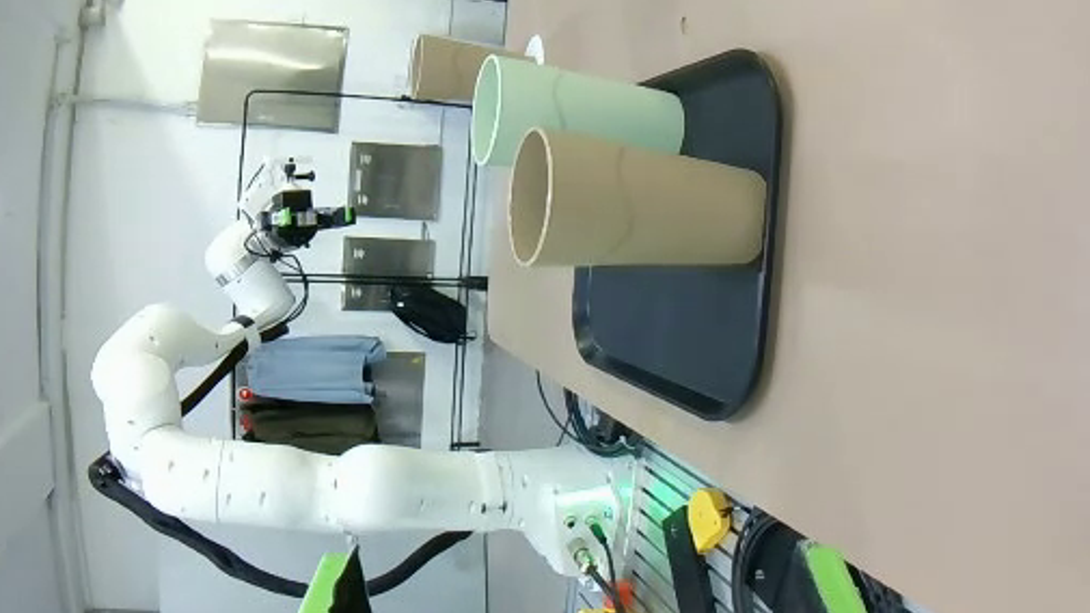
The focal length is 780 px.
[request] For reaching the tray at (x=676, y=333), does the tan cup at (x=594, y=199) go up or down in the picture?
[reply] down
[request] The gripper's maximum opening is 1 inch. Is the tan cup narrow enough to go between the fingers?
[reply] nope
